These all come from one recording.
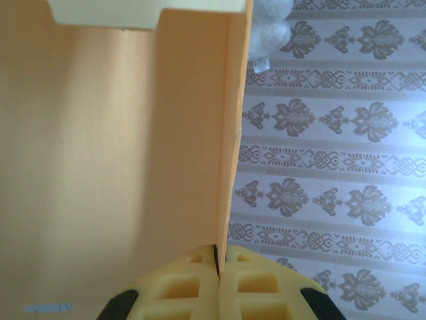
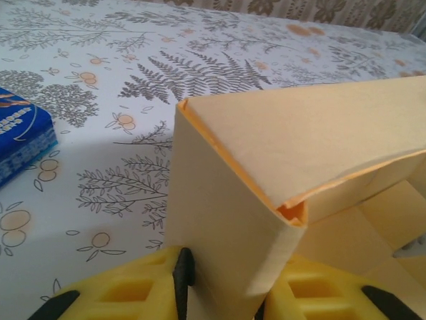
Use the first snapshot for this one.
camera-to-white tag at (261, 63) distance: 41.7 centimetres
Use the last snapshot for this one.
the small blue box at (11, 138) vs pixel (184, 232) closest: pixel (184, 232)
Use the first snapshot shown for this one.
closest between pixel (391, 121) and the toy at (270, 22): the toy at (270, 22)
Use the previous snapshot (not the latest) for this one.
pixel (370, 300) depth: 43.0 centimetres
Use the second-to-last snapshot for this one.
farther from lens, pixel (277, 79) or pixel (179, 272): pixel (277, 79)
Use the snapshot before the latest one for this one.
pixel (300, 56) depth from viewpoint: 46.4 centimetres
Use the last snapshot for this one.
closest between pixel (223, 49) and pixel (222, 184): pixel (222, 184)
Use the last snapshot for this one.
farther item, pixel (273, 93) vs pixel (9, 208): pixel (9, 208)
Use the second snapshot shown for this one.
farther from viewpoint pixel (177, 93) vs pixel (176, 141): pixel (177, 93)
